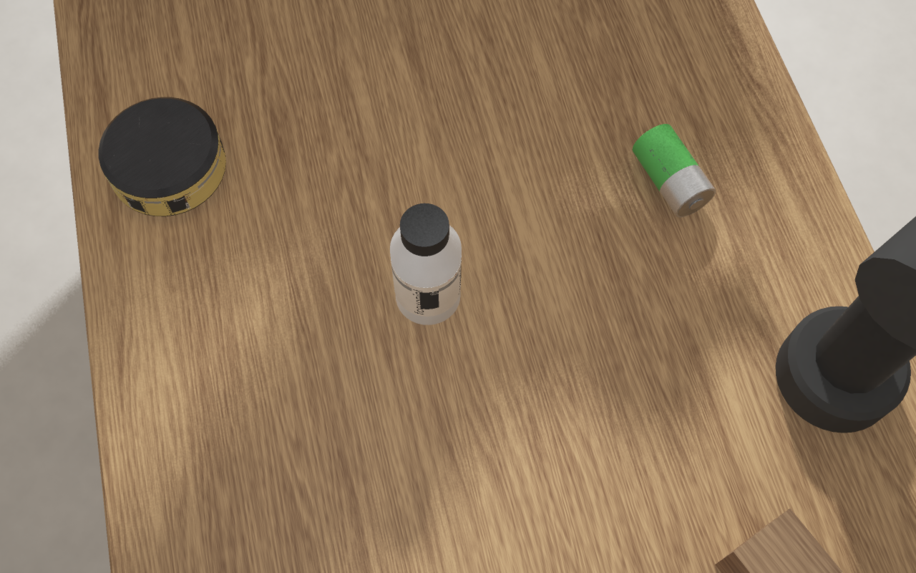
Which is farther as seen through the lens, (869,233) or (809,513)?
(869,233)

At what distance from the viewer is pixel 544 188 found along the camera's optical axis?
2.398 feet

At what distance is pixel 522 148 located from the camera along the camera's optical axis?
0.745 m

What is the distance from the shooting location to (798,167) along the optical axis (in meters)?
0.740

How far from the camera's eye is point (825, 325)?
25.52 inches

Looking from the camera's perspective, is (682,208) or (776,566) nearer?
(776,566)

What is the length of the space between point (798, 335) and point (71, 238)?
1.119 meters

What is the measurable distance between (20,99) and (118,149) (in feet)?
3.173

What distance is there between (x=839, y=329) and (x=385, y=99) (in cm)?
37.1

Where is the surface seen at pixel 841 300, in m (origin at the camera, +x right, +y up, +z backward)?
(0.269, -0.010, -0.694)

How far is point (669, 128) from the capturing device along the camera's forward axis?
2.355 ft

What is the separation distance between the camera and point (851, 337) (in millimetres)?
584

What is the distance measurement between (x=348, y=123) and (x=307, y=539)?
1.024 ft

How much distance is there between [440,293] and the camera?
2.104ft

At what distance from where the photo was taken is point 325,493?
2.082 feet

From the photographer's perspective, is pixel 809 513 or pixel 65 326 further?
pixel 65 326

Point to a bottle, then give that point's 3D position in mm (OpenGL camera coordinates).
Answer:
[426, 265], at (-19, 13, -612)

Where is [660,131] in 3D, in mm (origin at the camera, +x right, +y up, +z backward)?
(146, 112, -713)

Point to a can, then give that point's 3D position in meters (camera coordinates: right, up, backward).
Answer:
[162,156], at (-0.208, 0.092, -0.699)
